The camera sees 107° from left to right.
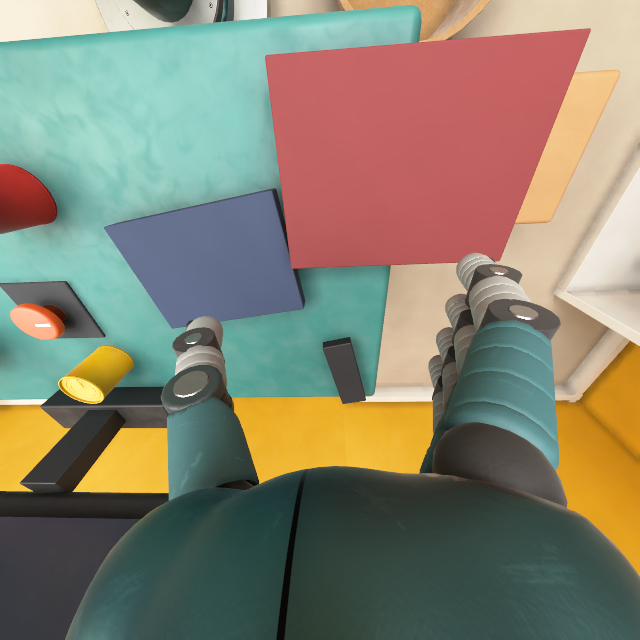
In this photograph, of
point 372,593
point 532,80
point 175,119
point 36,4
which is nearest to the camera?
point 372,593

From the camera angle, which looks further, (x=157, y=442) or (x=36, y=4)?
(x=157, y=442)

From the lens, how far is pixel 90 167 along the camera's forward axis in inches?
11.01

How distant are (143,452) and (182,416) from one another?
1.780 m

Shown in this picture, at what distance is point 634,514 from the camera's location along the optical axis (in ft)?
3.418

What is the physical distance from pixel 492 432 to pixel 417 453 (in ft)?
5.014

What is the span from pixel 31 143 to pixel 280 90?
11.70 inches

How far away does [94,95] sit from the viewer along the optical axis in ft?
0.799

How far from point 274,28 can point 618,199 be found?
1.362m

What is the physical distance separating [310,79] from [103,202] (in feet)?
0.950

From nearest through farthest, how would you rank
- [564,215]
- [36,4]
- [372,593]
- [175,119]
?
[372,593] < [175,119] < [36,4] < [564,215]

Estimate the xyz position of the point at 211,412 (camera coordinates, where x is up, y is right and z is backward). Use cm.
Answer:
(-3.3, -3.9, -8.5)

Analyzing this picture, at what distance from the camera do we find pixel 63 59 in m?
0.229

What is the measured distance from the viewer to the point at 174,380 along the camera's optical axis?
9.8 cm

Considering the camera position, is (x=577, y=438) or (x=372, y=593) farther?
(x=577, y=438)

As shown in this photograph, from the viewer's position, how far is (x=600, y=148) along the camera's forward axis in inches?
33.12

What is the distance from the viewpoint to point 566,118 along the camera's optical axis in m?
0.611

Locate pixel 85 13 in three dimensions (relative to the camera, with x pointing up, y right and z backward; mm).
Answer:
(900, -689, -696)

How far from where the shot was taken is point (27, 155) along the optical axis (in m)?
0.275

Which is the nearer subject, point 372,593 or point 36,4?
point 372,593

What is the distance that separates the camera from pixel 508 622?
2.2 cm

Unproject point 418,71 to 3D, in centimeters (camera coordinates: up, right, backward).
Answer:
(21.1, 8.3, -20.1)

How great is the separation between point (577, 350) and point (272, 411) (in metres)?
1.858
